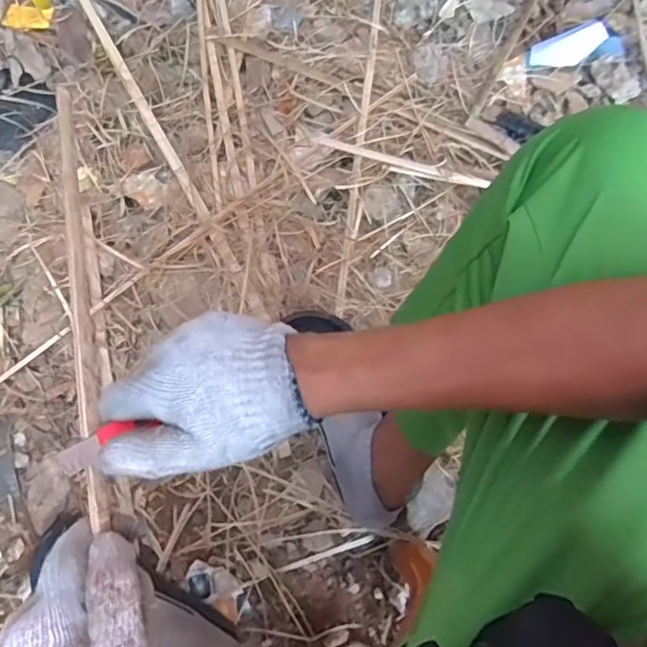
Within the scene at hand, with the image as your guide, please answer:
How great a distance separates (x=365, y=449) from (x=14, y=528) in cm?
47.8

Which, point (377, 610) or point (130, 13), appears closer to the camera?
point (377, 610)

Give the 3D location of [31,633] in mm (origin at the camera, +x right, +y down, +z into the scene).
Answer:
(-154, 160, 309)

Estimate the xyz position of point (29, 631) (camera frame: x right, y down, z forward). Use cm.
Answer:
(-15.5, 15.9, 30.9)

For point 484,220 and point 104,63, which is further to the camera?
point 104,63

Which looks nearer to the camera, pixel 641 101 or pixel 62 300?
pixel 62 300

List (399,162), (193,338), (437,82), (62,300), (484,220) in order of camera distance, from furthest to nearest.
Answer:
(437,82) → (399,162) → (62,300) → (484,220) → (193,338)

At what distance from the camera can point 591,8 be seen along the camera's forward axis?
106.2cm

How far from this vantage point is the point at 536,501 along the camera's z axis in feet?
1.45

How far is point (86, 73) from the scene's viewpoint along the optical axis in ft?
2.86

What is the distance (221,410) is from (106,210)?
606 mm

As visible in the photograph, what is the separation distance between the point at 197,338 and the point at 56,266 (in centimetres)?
53.8

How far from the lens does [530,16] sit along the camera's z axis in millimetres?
1031

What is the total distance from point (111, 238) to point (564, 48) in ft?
2.72

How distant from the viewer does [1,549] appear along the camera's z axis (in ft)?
2.48

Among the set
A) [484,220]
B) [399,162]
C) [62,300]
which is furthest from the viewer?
[399,162]

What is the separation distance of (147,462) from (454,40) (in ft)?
3.12

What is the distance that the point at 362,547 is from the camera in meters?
0.80

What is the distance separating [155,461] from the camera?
353 millimetres

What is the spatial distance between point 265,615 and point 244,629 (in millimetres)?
29

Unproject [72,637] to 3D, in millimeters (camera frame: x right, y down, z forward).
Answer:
(-135, 166, 318)

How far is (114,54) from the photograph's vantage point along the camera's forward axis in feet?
2.83

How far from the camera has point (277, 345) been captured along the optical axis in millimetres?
371
